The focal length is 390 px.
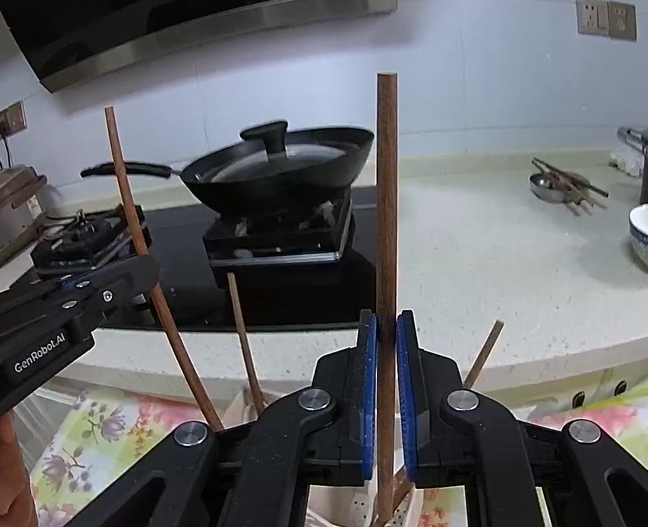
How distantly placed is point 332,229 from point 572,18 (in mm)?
726

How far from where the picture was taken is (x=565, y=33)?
2.086 feet

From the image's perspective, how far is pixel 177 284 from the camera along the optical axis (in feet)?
1.88

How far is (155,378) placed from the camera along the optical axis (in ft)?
1.37

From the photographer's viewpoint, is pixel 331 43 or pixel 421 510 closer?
pixel 421 510

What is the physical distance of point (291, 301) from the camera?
1.610 feet

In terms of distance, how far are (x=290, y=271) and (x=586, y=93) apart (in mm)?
775

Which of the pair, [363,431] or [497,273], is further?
[497,273]

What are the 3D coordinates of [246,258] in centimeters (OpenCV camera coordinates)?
(-11.7, -0.7, 58.6)

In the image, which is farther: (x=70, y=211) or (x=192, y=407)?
(x=70, y=211)

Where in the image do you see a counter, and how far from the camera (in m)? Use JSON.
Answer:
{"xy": [505, 265], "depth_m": 0.483}

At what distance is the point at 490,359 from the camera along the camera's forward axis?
34.8cm

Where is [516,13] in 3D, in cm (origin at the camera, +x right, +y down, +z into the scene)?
(39.9, -53.7, 64.0)

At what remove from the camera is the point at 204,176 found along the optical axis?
2.081 feet

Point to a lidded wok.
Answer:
(283, 170)

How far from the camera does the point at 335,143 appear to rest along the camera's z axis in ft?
2.15

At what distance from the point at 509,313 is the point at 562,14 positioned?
2.337 feet

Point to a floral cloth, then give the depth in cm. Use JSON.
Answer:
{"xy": [80, 437], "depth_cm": 44.1}

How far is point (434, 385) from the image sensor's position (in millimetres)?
86

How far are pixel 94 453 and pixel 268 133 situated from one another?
1.724 ft
